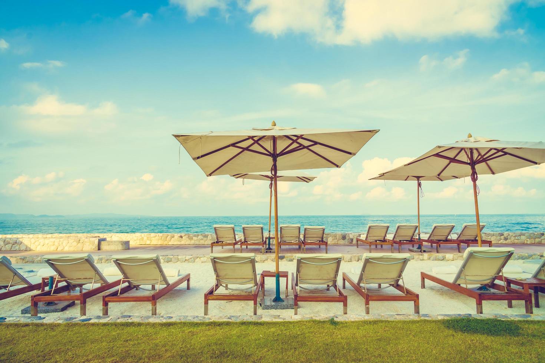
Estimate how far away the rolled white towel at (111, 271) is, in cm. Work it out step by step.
Opposite edges: (102, 272), (120, 272)
Real span: about 31.5 cm
Span in the image = 120 - 102 = 18 px
Focal length: about 280 px
Distance from the camera = focal length * real span / span in the image = 280 * 31.5 / 18 = 490.0 cm
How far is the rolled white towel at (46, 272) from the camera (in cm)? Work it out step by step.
Opposite edges: (37, 274), (55, 272)
Real span: about 30.9 cm
Span in the image = sqrt((55 - 37)^2 + (274 - 272)^2) = 18 px
Distance from the camera = focal length * real span / span in the image = 280 * 30.9 / 18 = 480.7 cm
